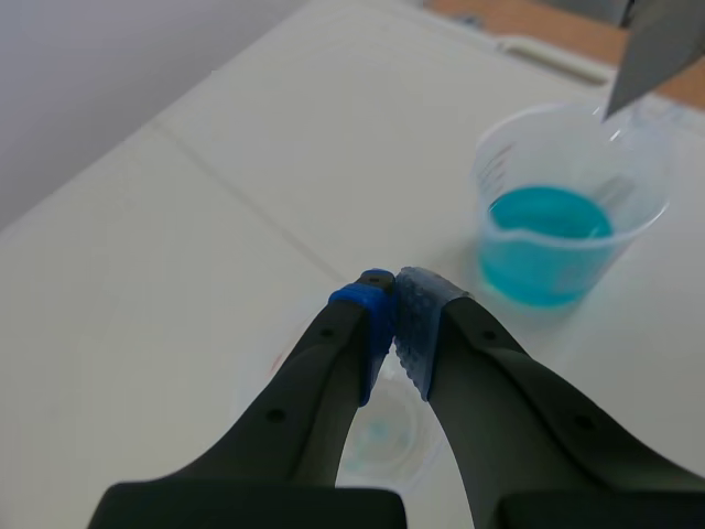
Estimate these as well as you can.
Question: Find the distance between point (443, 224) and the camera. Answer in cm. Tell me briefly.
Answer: Roughly 31.9 cm.

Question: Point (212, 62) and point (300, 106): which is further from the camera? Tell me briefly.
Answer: Point (212, 62).

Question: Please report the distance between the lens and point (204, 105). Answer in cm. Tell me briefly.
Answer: 44.0 cm or so.

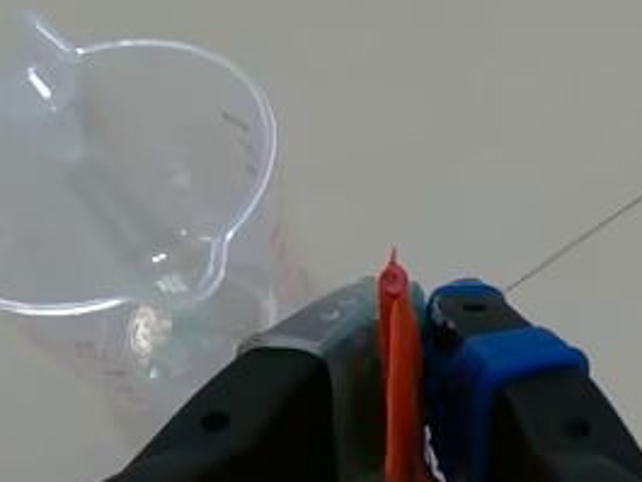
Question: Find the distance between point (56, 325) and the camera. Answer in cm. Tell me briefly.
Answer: Roughly 25.0 cm.

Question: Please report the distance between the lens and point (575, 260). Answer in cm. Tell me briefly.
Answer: 32.6 cm or so.

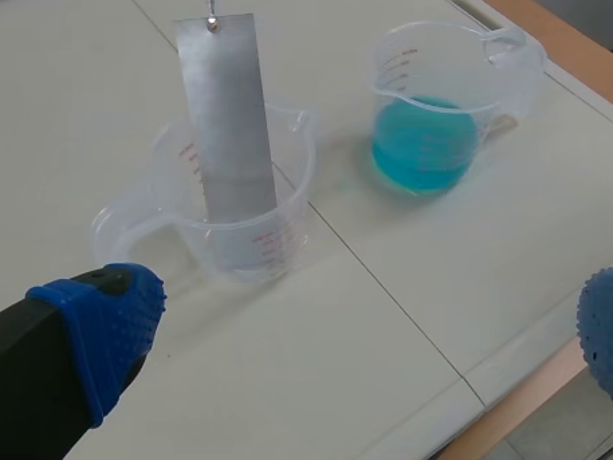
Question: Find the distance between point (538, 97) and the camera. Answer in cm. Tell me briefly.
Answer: Roughly 45.4 cm.

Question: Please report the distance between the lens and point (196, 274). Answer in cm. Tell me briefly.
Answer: 35.7 cm or so.

